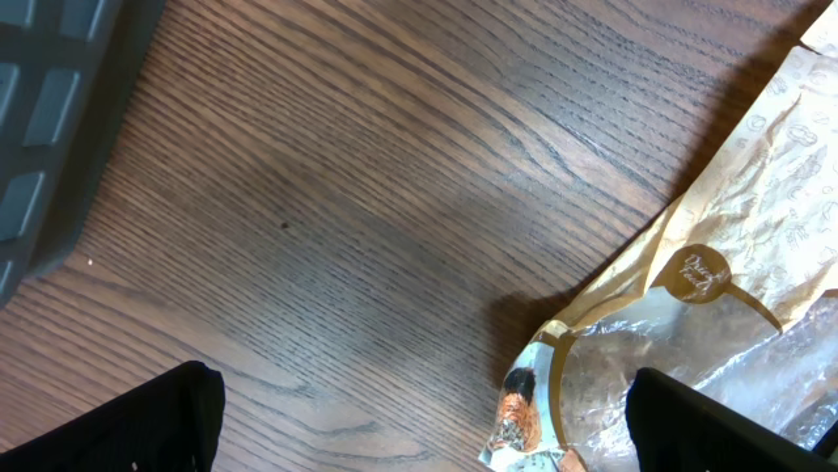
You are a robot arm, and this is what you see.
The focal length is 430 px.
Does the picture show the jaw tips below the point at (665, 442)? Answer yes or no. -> no
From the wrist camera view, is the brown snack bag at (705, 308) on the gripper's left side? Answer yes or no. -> no
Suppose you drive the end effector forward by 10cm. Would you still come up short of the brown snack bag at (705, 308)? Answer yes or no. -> no
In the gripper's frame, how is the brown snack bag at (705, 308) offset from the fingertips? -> 10.8cm right, then 2.3cm down, then 6.1cm forward
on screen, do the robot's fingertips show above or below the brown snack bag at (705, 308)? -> below
